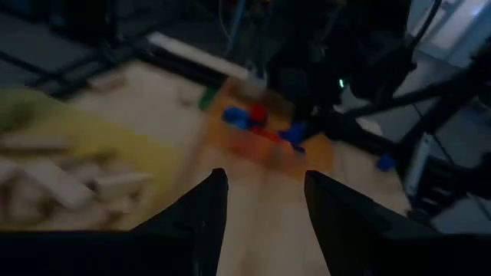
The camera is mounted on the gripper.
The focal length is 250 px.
Input: If you swept your eyes up from the bottom edge of the picture, which of the pale wooden block at (69,191) or the tan wooden block at (14,142) would you come to first?
Output: The pale wooden block
Input: If this photo were turned upside down, which would then appear lower in it: the tan wooden block at (14,142) or the pale wooden block at (69,191)?
Output: The tan wooden block
Input: Is the pale wooden block at (69,191) farther from the right or left edge of the photo?
Output: Right
Input: For a narrow frame that holds only half the photo, left or right, which half should go in so the pale wooden block at (69,191) is excluded?
Output: Right
